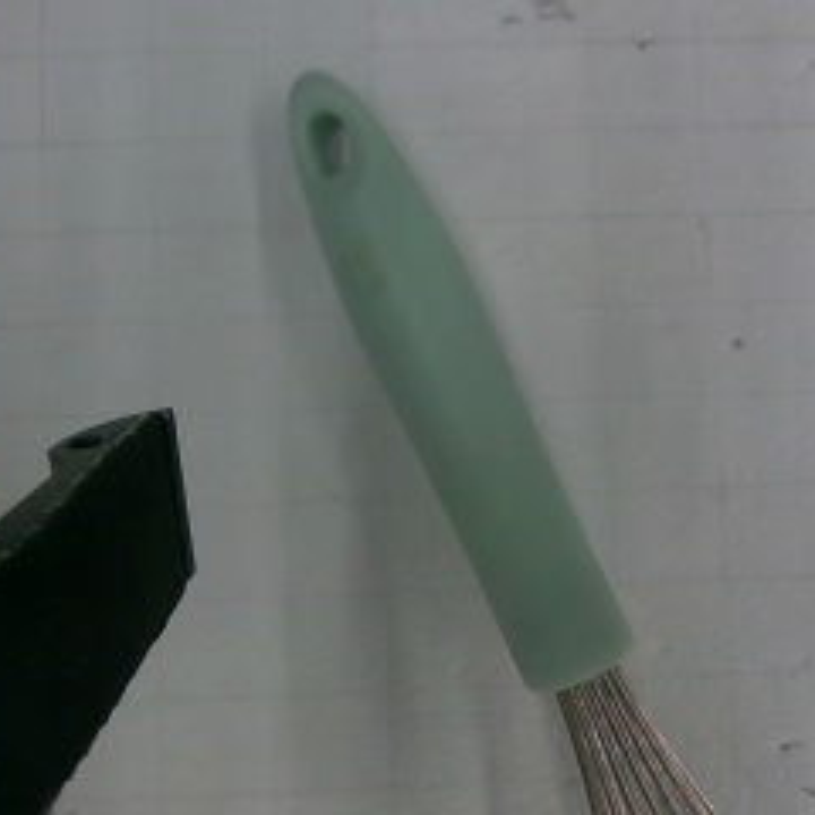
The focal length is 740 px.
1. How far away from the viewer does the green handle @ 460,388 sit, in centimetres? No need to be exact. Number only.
13
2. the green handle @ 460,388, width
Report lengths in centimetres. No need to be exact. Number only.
2
